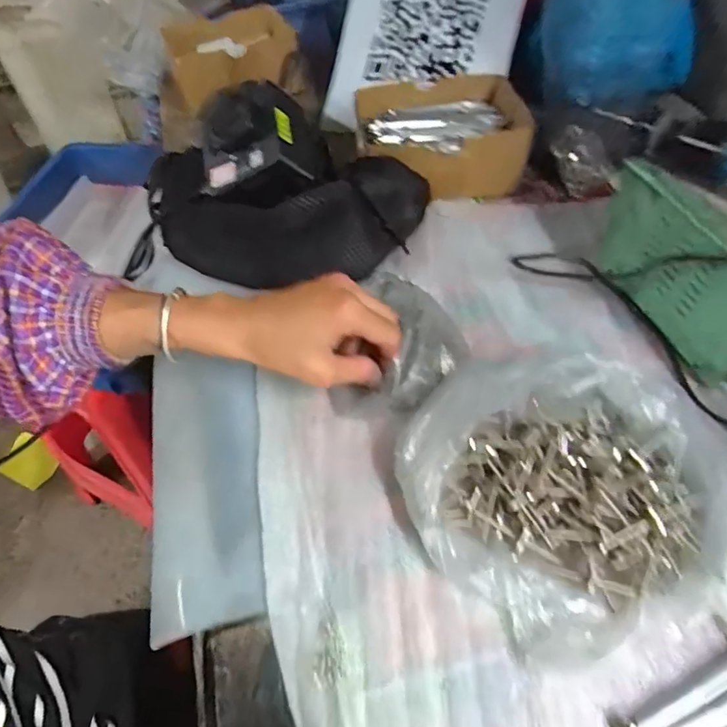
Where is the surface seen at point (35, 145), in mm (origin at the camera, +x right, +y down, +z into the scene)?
(-981, -652, 1555)

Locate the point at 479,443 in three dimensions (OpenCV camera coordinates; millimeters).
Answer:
(75, 52, 337)

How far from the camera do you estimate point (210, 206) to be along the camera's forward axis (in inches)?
17.73

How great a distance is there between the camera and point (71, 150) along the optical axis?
0.833m

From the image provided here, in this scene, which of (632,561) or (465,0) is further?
(465,0)

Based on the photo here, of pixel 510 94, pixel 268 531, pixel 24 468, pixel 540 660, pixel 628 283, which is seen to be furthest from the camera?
pixel 24 468

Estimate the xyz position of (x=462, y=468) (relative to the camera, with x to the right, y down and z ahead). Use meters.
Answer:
(0.064, 0.068, 0.339)

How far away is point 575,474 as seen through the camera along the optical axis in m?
0.316

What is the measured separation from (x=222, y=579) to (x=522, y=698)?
18.1 centimetres

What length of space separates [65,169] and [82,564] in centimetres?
68.9

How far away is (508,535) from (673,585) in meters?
0.088

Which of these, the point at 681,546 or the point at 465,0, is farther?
the point at 465,0

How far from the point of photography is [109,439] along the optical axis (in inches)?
26.90

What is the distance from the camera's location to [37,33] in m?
0.974

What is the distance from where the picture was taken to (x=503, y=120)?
1.746ft

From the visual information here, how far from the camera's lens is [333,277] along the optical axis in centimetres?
34.7

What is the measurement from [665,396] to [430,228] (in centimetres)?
24.2

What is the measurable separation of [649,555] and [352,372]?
0.210 meters

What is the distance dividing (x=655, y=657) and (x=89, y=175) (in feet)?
3.105

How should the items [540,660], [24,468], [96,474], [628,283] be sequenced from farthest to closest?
[24,468], [96,474], [628,283], [540,660]

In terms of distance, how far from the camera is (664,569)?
28.7 cm

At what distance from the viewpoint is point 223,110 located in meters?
0.403

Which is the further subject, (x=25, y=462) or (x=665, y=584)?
(x=25, y=462)
